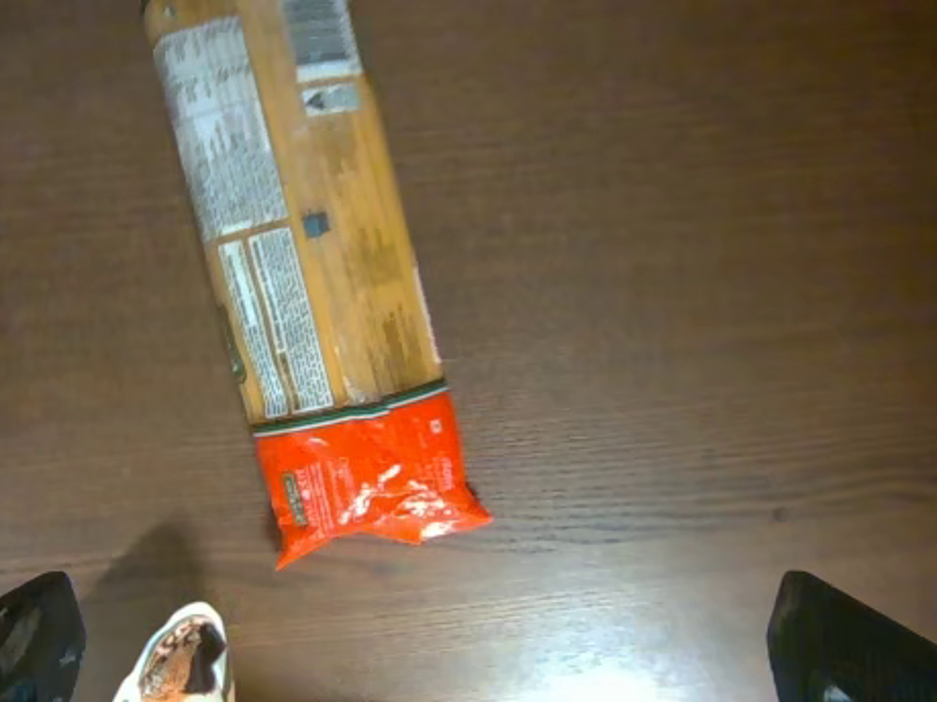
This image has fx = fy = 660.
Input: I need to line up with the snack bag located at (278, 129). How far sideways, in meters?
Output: Left: 0.063 meters.
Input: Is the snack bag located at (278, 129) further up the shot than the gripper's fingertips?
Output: Yes.
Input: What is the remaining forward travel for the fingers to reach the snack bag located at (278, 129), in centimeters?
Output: 20.7 centimeters.
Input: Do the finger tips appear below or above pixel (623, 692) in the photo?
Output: Above.
